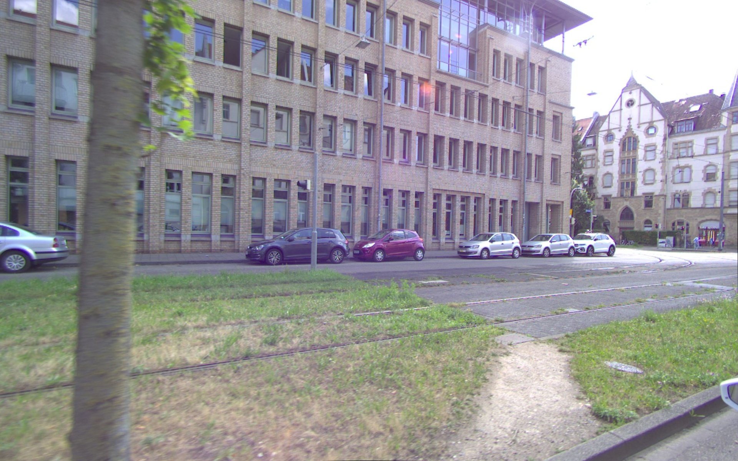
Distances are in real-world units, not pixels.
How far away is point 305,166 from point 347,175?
8.27 feet

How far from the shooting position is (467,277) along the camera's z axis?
435 inches

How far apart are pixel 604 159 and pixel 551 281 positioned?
62.5 meters

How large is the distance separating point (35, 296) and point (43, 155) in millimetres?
10809

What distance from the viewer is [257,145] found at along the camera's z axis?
729 inches

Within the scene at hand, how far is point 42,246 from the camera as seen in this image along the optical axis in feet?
36.3

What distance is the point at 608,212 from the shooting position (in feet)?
202

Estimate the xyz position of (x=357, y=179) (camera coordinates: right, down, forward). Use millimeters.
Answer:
(-806, -2887, 21321)

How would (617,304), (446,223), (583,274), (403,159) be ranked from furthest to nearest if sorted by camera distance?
(446,223), (403,159), (583,274), (617,304)

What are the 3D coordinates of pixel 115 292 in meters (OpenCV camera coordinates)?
(-5.00, 1.11, 7.40)

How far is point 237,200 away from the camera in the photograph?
1813cm

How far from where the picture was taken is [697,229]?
2133 inches

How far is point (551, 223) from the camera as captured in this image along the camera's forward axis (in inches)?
1229

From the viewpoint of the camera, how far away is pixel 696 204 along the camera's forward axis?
53.2 meters

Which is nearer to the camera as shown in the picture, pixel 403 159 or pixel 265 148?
pixel 265 148

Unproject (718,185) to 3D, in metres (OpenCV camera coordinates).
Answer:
(46.80, -6.22, 51.04)

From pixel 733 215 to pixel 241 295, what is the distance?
6604cm

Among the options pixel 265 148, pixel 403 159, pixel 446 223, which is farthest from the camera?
pixel 446 223

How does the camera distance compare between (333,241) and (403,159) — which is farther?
(403,159)

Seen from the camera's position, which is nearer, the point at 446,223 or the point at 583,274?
the point at 583,274

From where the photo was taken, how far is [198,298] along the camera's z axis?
6.78m

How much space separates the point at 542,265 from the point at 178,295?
13.4 metres

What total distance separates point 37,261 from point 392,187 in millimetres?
16265
